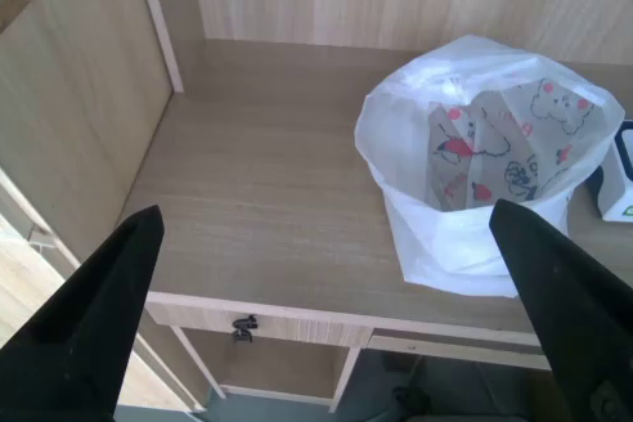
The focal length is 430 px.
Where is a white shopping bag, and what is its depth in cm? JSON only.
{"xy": [454, 254], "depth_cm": 40.8}
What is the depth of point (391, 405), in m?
1.059
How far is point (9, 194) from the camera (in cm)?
34.2
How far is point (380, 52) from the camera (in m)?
0.696
